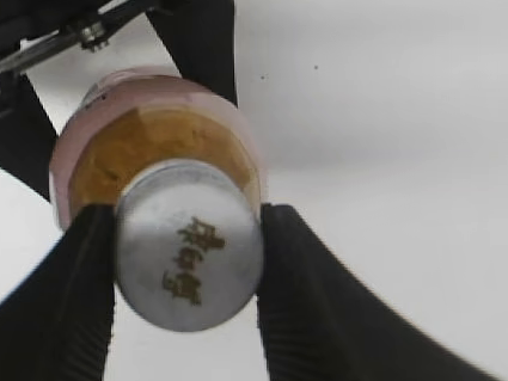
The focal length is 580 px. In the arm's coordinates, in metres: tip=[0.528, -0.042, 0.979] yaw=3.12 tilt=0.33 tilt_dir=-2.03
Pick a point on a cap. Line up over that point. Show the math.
Cap: pixel (189, 262)
Where the gripper would land: (189, 250)
Error right in the picture ≈ -0.004 m
Error up in the picture ≈ 0.007 m, ignoring height (the point only appears below the landing spot because of the viewpoint)
Picture right, in the arm's axes = (cos(yaw), sin(yaw)) = (cos(3.12), sin(3.12)) = (-1.000, 0.022)
Picture up, in the arm's axes = (-sin(yaw), cos(yaw)) = (-0.022, -1.000)
Move = error right × picture right + error up × picture up = -0.004 × (-1.000, 0.022) + 0.007 × (-0.022, -1.000) = (0.004, -0.007) m
Goal = tip + move = (0.528, -0.042) + (0.004, -0.007) = (0.532, -0.049) m
Distance to move = √(0.004² + (-0.007)²) = 0.008 m
Lined up before moving (within 0.02 m)? 0.008 < 0.02, so yes
